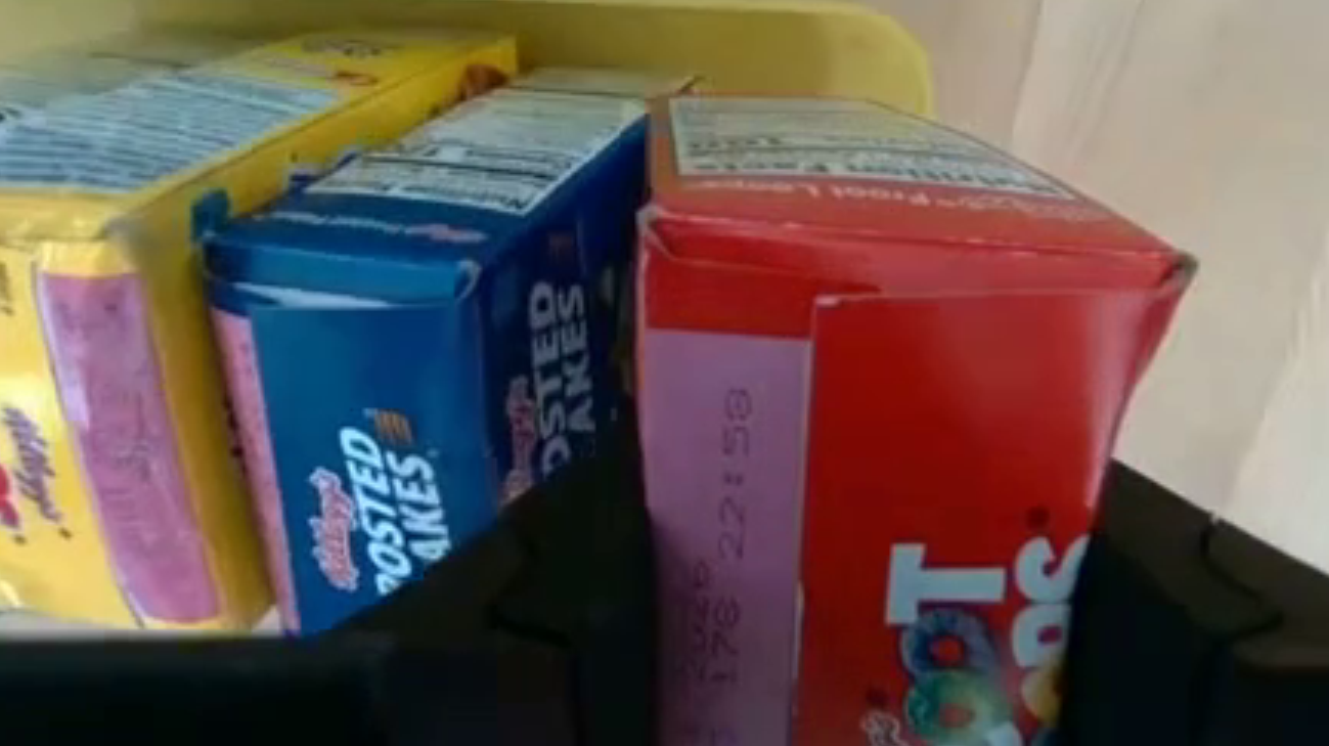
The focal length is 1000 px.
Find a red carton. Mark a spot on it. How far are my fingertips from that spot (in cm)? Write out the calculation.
Where the fingertips would meet: at (835, 440), depth ≈ 10.9 cm
Red carton: at (910, 308), depth ≈ 7.1 cm
Forward = object depth − fingertip depth = 7.1 − 10.9 = -3.8 cm
Right of the fingertips ≈ 0.2 cm
Down from the fingertips ≈ -1.6 cm
Distance = √(forward² + right² + down²) = √((-3.8)² + 0.2² + (-1.6)²) = 4.1 cm
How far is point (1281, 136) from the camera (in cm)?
25.9
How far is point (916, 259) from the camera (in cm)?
7.1
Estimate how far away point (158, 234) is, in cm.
11.4
